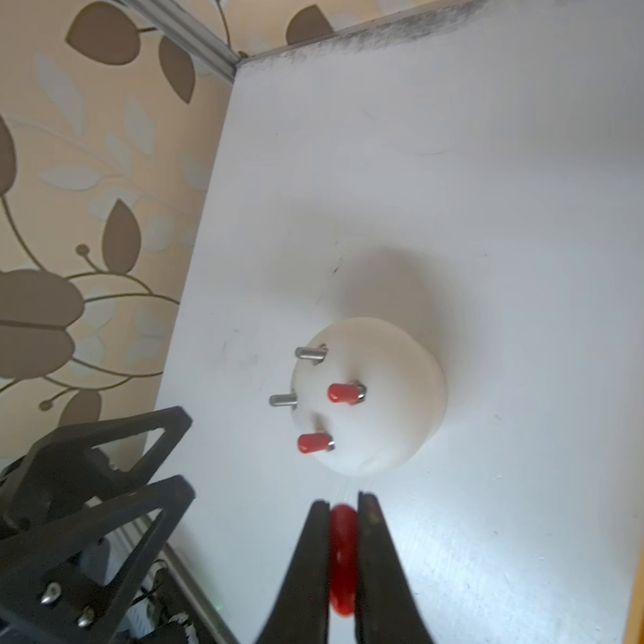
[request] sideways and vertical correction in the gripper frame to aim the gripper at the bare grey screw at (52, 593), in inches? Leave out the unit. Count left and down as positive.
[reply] +5.0, +3.4
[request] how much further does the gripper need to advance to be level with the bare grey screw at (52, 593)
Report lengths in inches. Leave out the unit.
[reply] 1.1
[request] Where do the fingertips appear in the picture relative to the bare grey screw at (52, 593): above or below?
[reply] above
